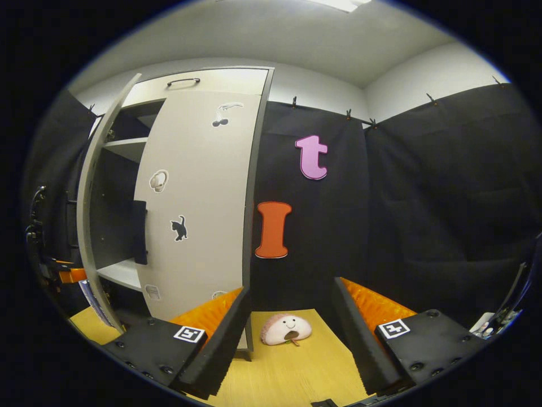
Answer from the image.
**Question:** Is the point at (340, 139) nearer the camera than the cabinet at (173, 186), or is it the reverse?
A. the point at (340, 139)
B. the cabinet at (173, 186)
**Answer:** B

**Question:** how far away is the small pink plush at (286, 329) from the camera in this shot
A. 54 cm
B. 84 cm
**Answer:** A

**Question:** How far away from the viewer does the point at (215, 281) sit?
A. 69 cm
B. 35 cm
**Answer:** B

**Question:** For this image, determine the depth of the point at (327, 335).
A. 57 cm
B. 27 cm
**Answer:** A

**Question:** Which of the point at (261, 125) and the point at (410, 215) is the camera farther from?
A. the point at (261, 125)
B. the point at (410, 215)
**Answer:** B

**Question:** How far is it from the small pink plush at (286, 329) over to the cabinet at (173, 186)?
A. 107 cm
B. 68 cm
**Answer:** B

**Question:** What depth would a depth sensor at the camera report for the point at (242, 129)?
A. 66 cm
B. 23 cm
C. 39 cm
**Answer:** C

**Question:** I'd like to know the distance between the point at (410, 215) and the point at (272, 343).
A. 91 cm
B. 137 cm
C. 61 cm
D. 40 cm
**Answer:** A

